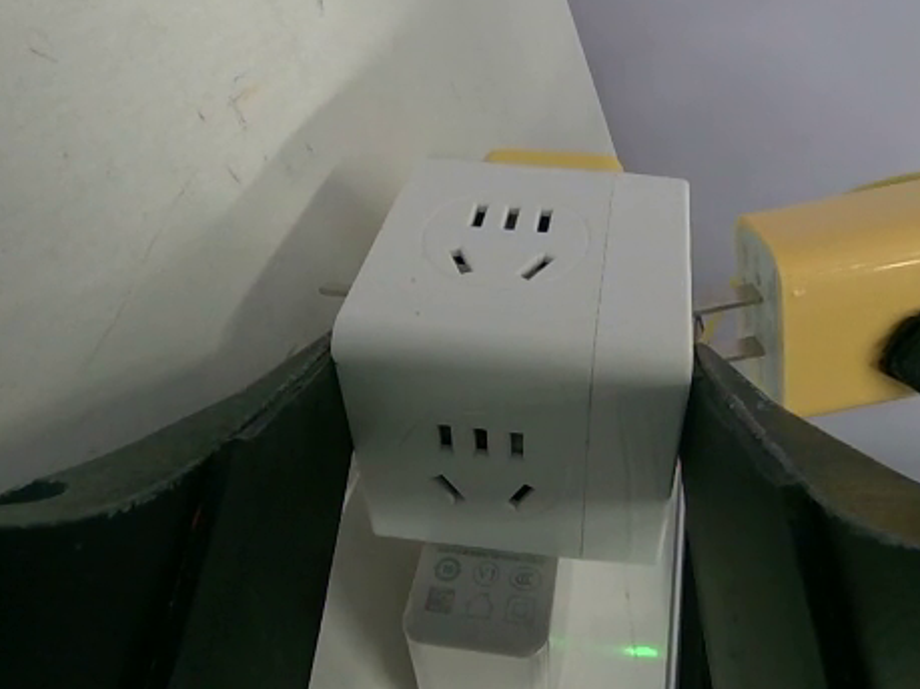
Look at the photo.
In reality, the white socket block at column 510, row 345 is 5.8 cm wide.
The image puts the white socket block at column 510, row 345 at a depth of 12.7 cm.
